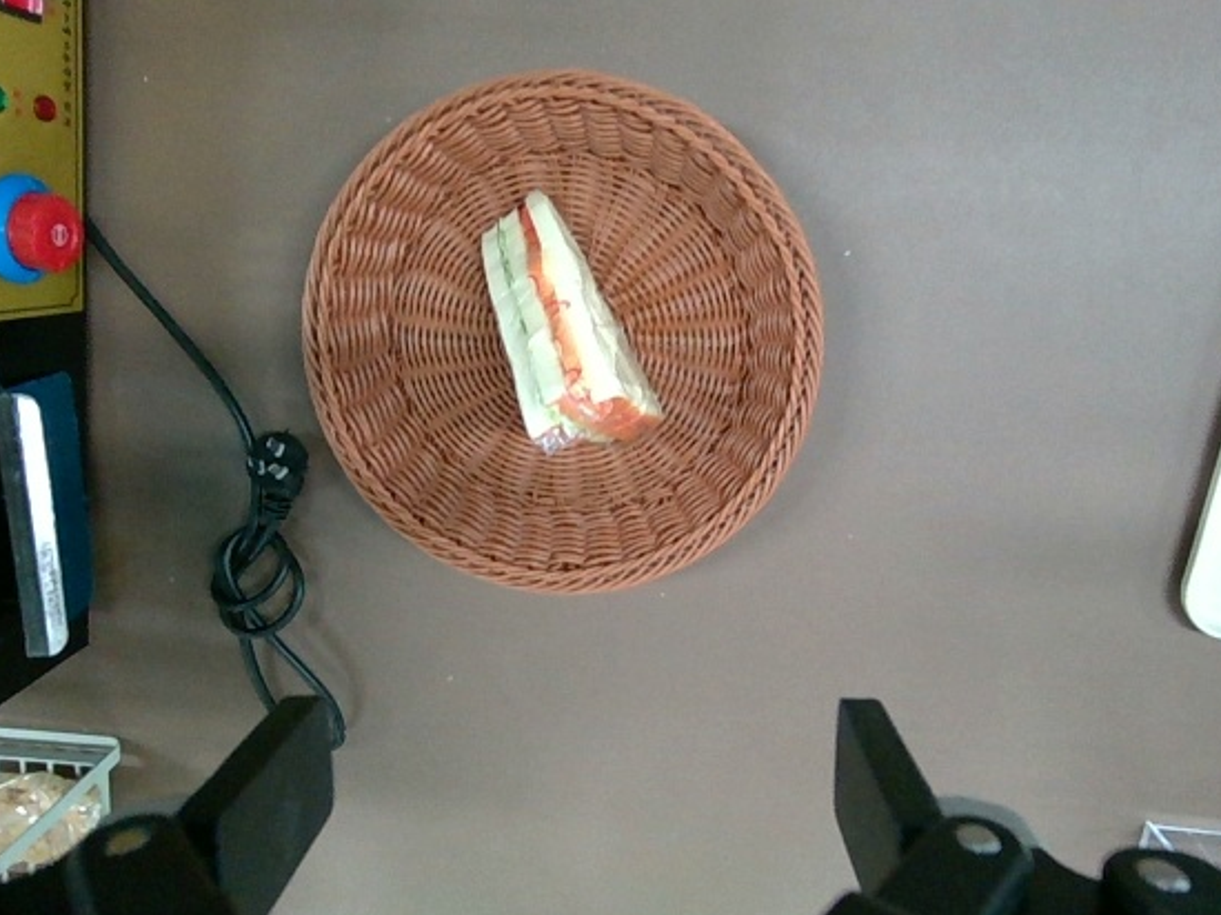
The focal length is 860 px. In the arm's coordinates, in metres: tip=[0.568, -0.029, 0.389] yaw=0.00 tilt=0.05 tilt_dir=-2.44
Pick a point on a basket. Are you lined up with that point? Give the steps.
Basket: pixel (407, 336)
Going straight down, the gripper lands at: (649, 423)
Error right in the picture ≈ -0.150 m
Error up in the picture ≈ 0.041 m
Picture right, in the arm's axes = (cos(yaw), sin(yaw)) = (cos(0.00), sin(0.00)) = (1.000, 0.000)
Picture up, in the arm's axes = (-sin(yaw), cos(yaw)) = (0.000, 1.000)
Move = error right × picture right + error up × picture up = -0.150 × (1.000, 0.000) + 0.041 × (0.000, 1.000) = (-0.150, 0.041) m
Target = tip + move = (0.568, -0.029) + (-0.150, 0.041) = (0.418, 0.012) m
Distance to move = √((-0.150)² + 0.041²) = 0.156 m
Lined up (within 0.02 m)? 0.156 ≥ 0.02, so no
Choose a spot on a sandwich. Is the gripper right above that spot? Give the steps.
Sandwich: pixel (564, 325)
Going straight down, the gripper lands at: (649, 423)
Error right in the picture ≈ -0.041 m
Error up in the picture ≈ 0.053 m
Picture right, in the arm's axes = (cos(yaw), sin(yaw)) = (cos(0.00), sin(0.00)) = (1.000, 0.000)
Picture up, in the arm's axes = (-sin(yaw), cos(yaw)) = (0.000, 1.000)
Move = error right × picture right + error up × picture up = -0.041 × (1.000, 0.000) + 0.053 × (0.000, 1.000) = (-0.041, 0.053) m
Target = tip + move = (0.568, -0.029) + (-0.041, 0.053) = (0.527, 0.024) m
Distance to move = √((-0.041)² + 0.053²) = 0.067 m
Lined up (within 0.02 m)? 0.067 ≥ 0.02, so no
